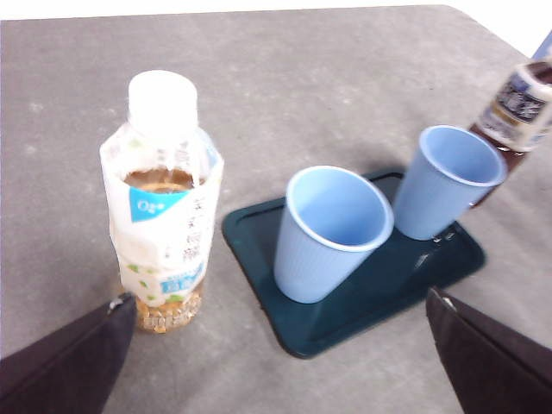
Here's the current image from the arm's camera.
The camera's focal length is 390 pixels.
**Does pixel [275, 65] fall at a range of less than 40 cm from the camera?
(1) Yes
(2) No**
(2)

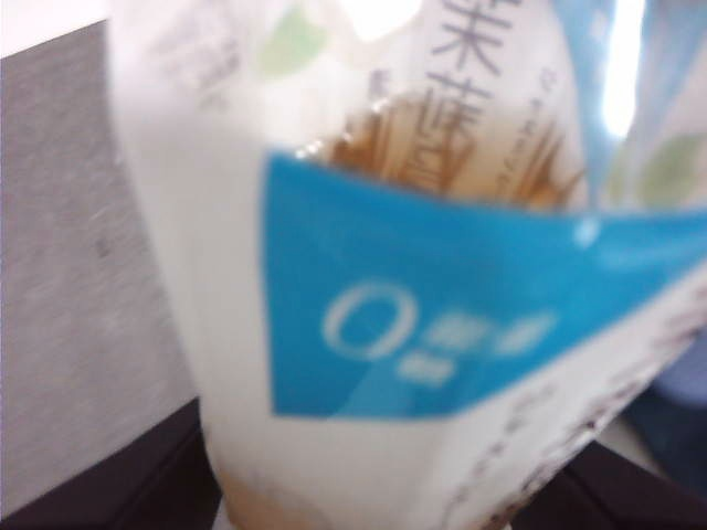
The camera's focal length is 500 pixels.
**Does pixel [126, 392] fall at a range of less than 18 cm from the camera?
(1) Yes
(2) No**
(2)

